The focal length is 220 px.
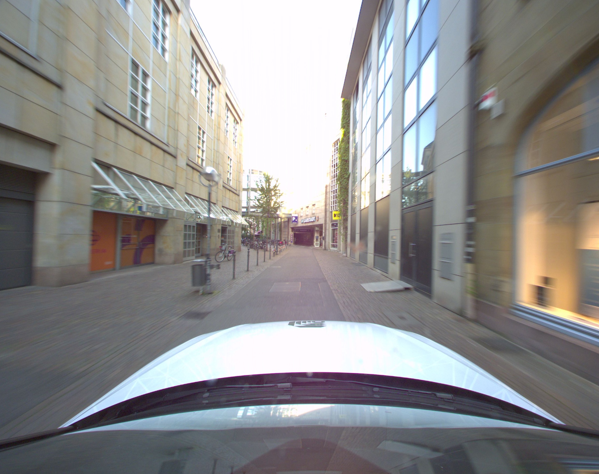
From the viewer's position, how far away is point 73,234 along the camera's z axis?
665cm

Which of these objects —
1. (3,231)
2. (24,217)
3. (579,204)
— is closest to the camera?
(579,204)

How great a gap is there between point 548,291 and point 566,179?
6.65 ft

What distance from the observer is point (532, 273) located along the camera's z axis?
3.87 meters

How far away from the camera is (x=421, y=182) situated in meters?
6.13

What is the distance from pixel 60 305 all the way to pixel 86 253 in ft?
8.61

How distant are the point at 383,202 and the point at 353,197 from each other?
882cm

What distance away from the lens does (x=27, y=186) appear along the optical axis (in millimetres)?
6098

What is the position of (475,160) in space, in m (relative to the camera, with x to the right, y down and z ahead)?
(3.32, -1.42, 4.16)

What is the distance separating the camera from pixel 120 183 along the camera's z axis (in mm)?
8511

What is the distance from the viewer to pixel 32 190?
20.4 ft

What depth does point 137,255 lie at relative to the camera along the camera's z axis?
10524 mm

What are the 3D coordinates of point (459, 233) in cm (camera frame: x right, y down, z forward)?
(315, -7, 434)

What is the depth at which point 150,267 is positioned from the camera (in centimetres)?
1061

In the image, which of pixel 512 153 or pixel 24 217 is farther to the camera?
pixel 24 217

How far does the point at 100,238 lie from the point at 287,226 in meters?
35.8

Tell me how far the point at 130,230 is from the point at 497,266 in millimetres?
12570

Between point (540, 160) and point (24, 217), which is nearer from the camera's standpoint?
point (540, 160)

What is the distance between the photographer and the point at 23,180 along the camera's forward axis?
5965mm

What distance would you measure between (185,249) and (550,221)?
14.6m

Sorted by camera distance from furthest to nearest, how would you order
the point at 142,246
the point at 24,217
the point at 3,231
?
the point at 142,246 → the point at 24,217 → the point at 3,231

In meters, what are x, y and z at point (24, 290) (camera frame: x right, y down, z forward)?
(-7.03, 1.35, 5.88)

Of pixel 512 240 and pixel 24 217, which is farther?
pixel 24 217
